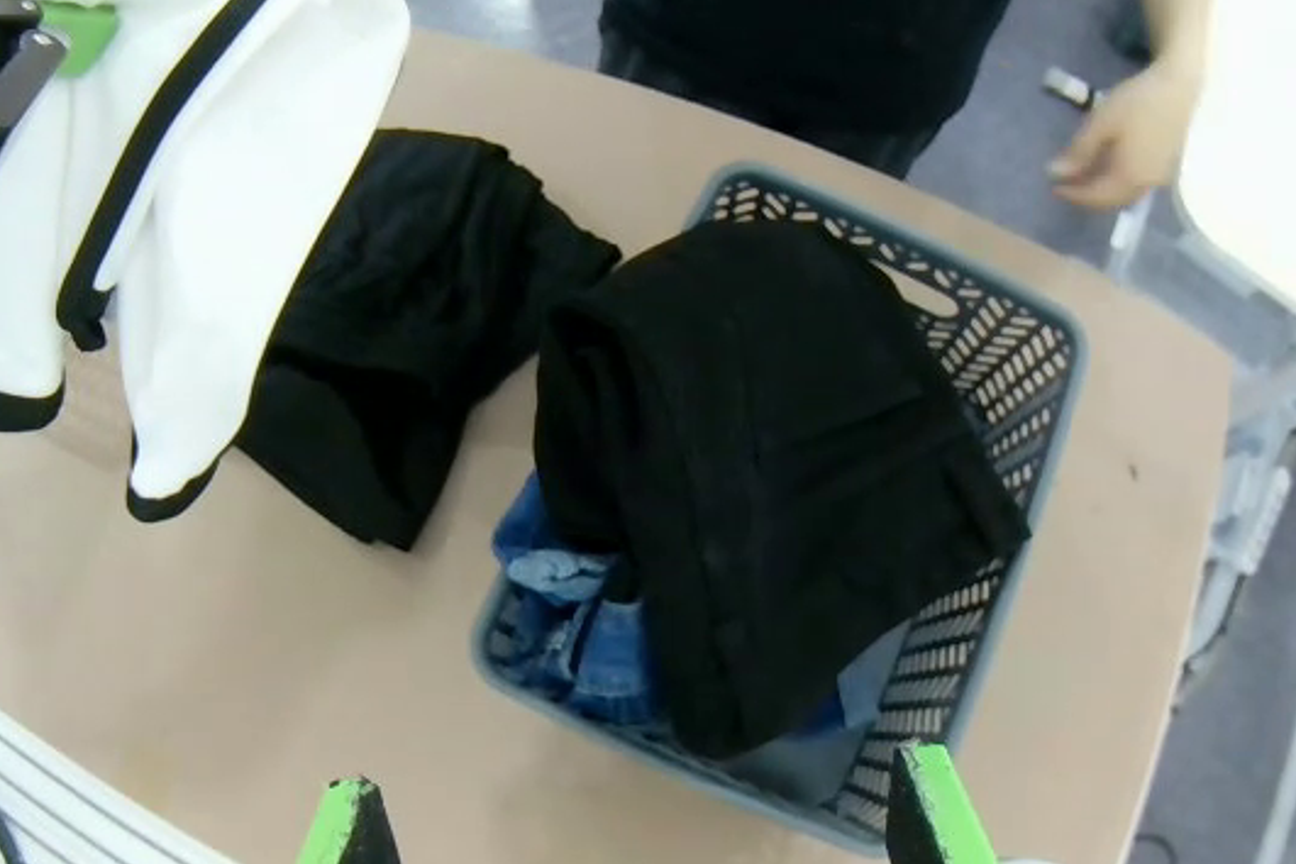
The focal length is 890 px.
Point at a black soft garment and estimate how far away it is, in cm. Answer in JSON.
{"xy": [755, 433], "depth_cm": 36.8}
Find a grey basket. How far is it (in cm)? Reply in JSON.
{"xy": [1009, 347], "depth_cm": 48.4}
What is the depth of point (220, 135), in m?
0.209
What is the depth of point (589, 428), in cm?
32.6
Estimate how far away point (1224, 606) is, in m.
1.476
